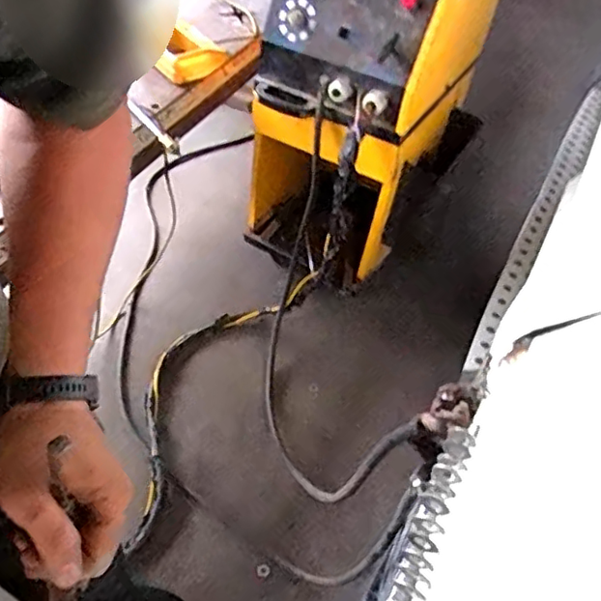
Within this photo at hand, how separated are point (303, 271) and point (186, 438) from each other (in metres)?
0.562

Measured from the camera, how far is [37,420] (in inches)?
14.34

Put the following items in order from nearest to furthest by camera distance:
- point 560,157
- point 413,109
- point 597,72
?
point 413,109 → point 560,157 → point 597,72

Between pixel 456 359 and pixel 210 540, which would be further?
pixel 456 359

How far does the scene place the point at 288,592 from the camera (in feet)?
3.934

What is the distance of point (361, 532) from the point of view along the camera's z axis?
1.271 m

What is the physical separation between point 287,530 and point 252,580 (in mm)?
126

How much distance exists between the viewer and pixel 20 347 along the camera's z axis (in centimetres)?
37.3

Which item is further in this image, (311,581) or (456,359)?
(456,359)

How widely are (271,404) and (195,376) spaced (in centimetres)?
21.1

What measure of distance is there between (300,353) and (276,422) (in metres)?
0.218

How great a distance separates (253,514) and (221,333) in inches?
20.09

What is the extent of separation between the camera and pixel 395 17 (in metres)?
1.226

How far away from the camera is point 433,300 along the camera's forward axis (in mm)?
1593

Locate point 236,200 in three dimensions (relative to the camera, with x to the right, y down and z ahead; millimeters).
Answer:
(-196, -303, 1789)

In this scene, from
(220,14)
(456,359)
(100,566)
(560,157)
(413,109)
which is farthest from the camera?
(560,157)

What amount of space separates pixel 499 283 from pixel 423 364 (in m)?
0.274

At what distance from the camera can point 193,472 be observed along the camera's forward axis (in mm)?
1379

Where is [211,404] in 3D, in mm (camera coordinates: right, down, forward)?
(-228, 265, 1502)

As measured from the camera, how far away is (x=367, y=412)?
4.952 feet

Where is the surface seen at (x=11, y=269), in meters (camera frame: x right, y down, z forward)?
(-0.193, -0.021, 0.384)

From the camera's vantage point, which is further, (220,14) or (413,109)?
(220,14)

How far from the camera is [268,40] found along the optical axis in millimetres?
1374
